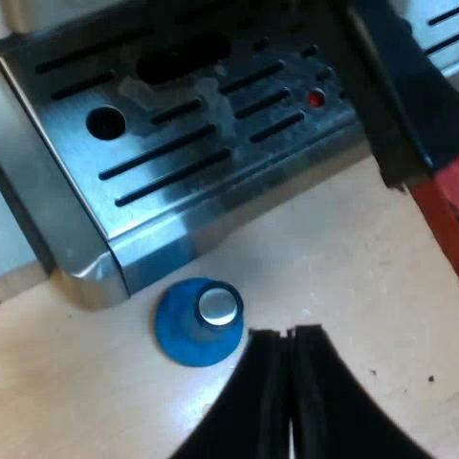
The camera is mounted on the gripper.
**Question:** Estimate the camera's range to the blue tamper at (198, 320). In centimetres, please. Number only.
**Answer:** 26.8

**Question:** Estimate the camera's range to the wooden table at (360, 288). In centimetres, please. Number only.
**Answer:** 36.9

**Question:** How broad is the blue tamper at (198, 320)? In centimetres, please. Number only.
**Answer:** 5.1

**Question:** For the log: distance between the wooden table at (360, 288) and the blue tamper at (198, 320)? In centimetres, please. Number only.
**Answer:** 13.6

